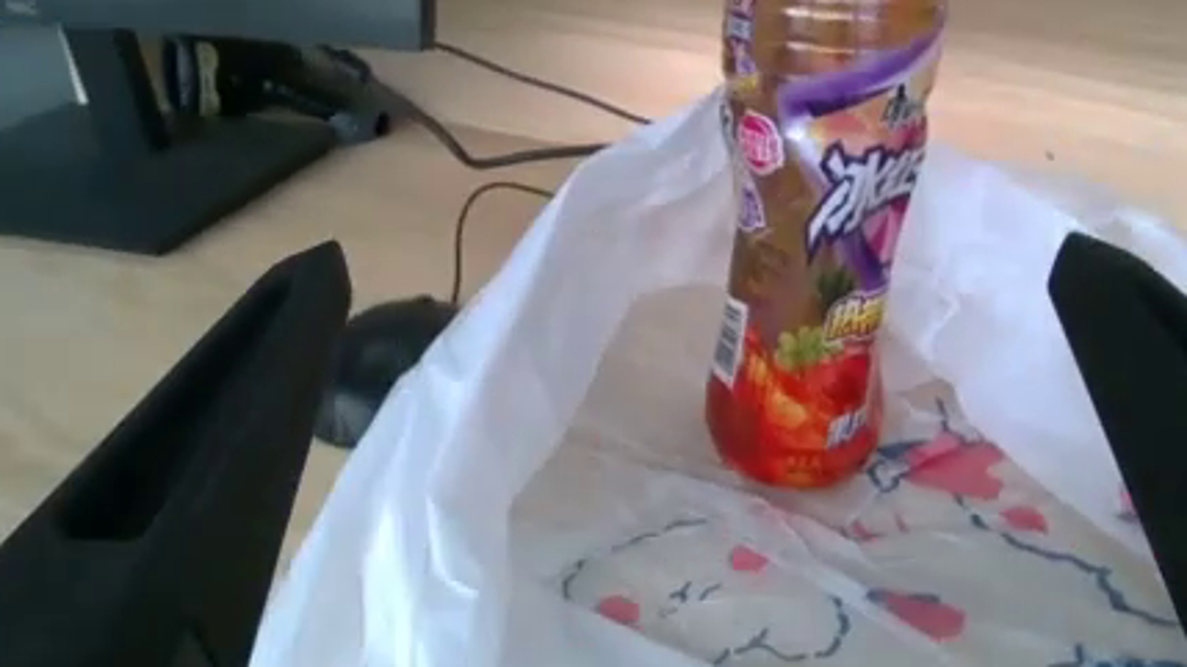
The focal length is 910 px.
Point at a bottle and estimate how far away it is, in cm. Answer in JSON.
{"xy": [825, 195], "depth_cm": 27.3}
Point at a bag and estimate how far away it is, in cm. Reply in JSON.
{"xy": [812, 554], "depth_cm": 30.6}
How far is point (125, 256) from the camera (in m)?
0.510
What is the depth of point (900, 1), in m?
0.247
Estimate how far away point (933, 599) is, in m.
0.291
